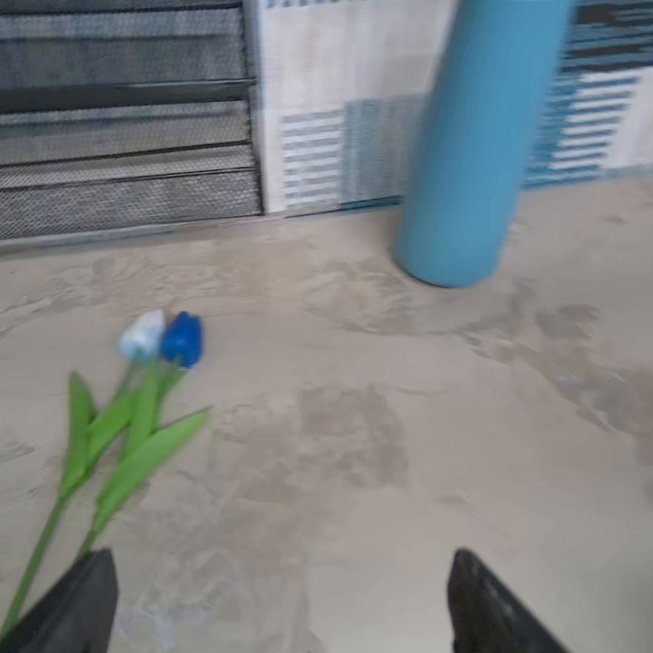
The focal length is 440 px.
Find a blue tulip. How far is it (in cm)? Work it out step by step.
Location: (180, 340)
Opposite edges: (173, 362), (196, 316)
Apparent size = sqrt((196 - 173)**2 + (362 - 316)**2) = 51 px
Physical size ~ 4.0 cm
Depth = focal length * physical size / apparent size = 440 * 4.0 / 51 = 34.5 cm
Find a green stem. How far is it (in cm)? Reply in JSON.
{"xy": [58, 511], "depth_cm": 29.2}
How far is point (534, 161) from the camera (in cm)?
54.9
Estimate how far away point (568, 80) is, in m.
0.490
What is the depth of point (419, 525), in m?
0.278
